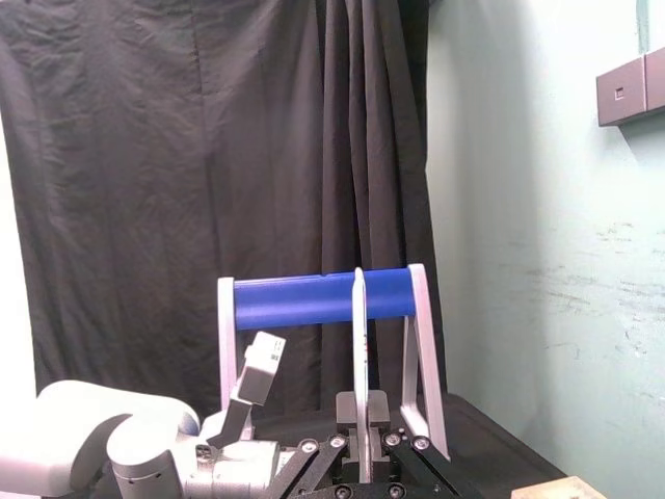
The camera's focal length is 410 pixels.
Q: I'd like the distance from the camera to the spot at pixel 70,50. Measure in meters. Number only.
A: 1.285
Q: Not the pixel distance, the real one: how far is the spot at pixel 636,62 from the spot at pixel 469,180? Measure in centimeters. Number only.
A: 57.6
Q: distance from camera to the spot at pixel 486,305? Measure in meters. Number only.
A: 1.158
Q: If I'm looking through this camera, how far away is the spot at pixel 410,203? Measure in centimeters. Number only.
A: 92.7
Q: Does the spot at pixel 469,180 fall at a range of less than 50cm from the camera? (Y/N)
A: N
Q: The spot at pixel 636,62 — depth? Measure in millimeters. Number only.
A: 626
